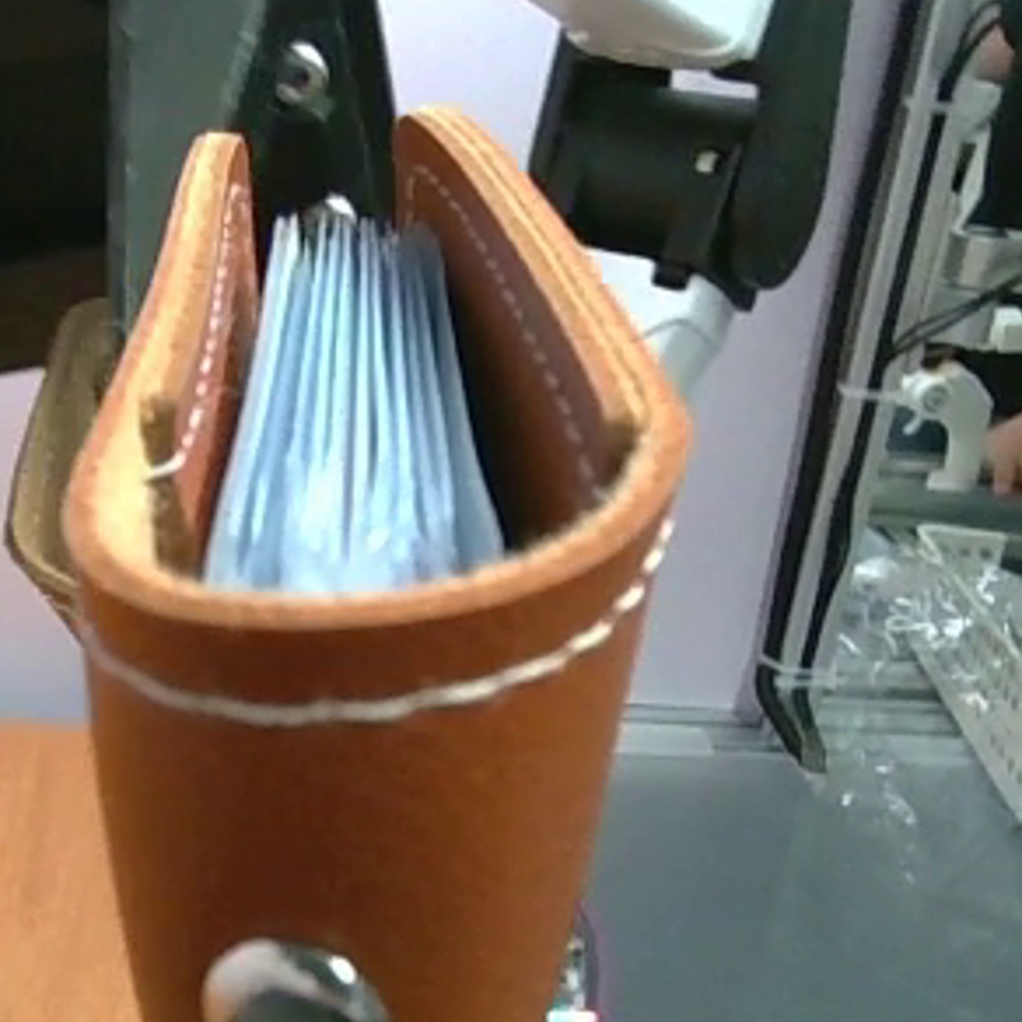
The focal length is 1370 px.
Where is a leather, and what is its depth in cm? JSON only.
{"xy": [362, 778], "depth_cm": 4.3}
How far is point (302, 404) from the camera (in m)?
0.064
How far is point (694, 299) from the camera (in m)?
0.464
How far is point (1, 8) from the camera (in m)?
0.166
